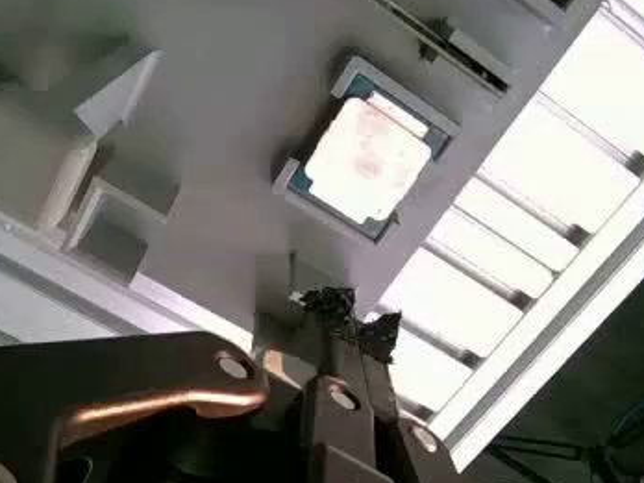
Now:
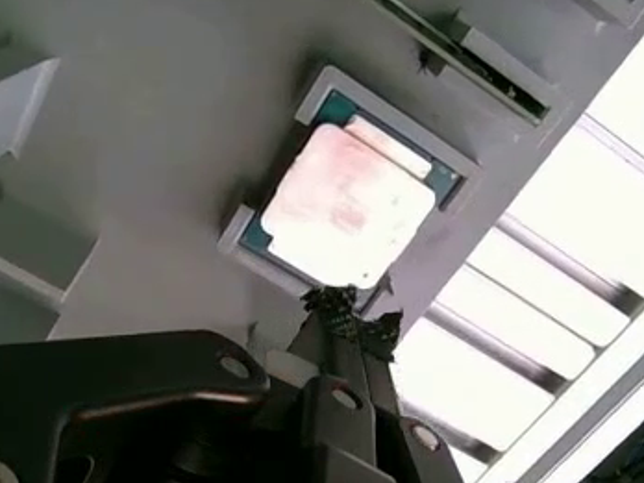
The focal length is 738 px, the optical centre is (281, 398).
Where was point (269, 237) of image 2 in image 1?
[310, 181]
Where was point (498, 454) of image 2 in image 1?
[481, 360]
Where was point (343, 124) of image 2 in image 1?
[365, 98]
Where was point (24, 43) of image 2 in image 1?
[138, 40]
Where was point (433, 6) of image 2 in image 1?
[429, 14]
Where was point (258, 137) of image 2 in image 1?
[302, 109]
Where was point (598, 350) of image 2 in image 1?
[555, 274]
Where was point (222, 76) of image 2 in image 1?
[278, 64]
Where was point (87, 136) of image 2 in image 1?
[178, 107]
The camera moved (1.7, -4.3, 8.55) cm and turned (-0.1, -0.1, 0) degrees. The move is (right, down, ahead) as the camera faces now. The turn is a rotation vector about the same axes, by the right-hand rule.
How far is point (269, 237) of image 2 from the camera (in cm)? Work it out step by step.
Match in image 1: (310, 181)
Lens distortion: small
Without the rotation = (310, 181) rotated by (0.1, 0.1, 0) degrees = (311, 180)
Parallax in y = 180 - 237 = -57 px
Pixels from centre = 180 - 398 = -218 px
Depth = (focal length * move down - pixels from centre * move ahead) / parallax = (738 * (-4.3) - (-218) * 8.55) / (-57) = (-3173.4 - (-1863.9)) / (-57) = -1309.5 / (-57) = 23.0 cm
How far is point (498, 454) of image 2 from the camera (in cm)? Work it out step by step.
Match in image 1: (481, 360)
Lens distortion: small
Without the rotation = (481, 360) rotated by (0.1, 0.1, 0) degrees = (482, 359)
Parallax in y = 359 - 454 = -95 px
Pixels from centre = 359 - 398 = -39 px
Depth = (focal length * move down - pixels from centre * move ahead) / parallax = (738 * (-4.3) - (-39) * 8.55) / (-95) = (-3173.4 - (-333.45)) / (-95) = -2839.95 / (-95) = 29.9 cm
